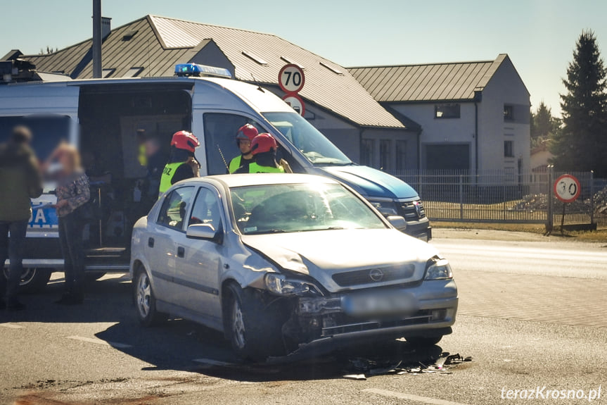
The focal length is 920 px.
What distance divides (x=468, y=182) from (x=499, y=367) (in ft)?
69.9

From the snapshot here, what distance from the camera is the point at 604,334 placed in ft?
28.9

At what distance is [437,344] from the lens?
825 cm

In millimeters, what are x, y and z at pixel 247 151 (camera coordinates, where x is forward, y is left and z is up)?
(11797, 712, 649)

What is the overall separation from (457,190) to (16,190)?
18935 mm

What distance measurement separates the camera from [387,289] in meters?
7.32

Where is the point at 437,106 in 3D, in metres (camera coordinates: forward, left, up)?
(52.69, -7.65, 5.47)

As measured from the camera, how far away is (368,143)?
4838 centimetres

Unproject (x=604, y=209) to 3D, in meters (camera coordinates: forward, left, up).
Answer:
(25.69, -8.40, -0.20)

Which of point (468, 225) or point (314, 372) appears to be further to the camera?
point (468, 225)

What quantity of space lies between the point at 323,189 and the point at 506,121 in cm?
4856

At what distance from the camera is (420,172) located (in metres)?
30.0

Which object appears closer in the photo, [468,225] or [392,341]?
[392,341]

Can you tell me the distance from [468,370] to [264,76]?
126 feet

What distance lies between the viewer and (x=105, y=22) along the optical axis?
52.8 meters

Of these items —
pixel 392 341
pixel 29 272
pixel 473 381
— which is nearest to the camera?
pixel 473 381

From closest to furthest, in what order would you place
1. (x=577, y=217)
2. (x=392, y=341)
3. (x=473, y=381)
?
(x=473, y=381)
(x=392, y=341)
(x=577, y=217)

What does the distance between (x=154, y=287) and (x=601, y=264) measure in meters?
9.34

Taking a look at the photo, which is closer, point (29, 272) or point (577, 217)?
point (29, 272)

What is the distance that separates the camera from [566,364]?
7.31 metres

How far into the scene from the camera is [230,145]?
13.0 metres

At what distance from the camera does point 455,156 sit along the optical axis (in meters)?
52.8

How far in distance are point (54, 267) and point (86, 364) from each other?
4724mm
